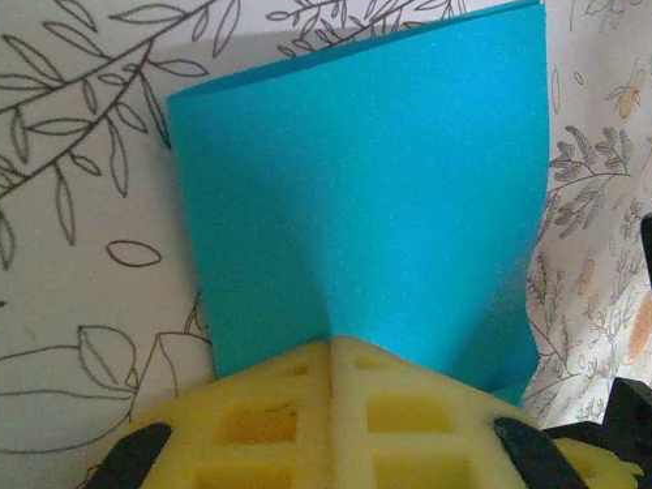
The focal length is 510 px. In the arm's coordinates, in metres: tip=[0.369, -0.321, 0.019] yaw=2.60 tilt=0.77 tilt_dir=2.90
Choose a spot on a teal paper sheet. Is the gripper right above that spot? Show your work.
Teal paper sheet: at (364, 177)
Spot straight below the gripper: (325, 360)
Offset right in the picture ~ 0.006 m
Offset up in the picture ~ 0.035 m
Picture right, in the arm's axes = (cos(yaw), sin(yaw)) = (cos(2.60), sin(2.60)) = (-0.857, 0.516)
Picture up, in the arm's axes = (-sin(yaw), cos(yaw)) = (-0.516, -0.857)
Move = offset right * picture right + offset up * picture up = 0.006 * (-0.857, 0.516) + 0.035 * (-0.516, -0.857) = (-0.023, -0.027) m
Target = tip + move = (0.369, -0.321) + (-0.023, -0.027) = (0.346, -0.348) m
Length of the move = sqrt((-0.023)**2 + (-0.027)**2) = 0.035 m
Lined up (within 0.02 m)? 0.035 >= 0.02, so no
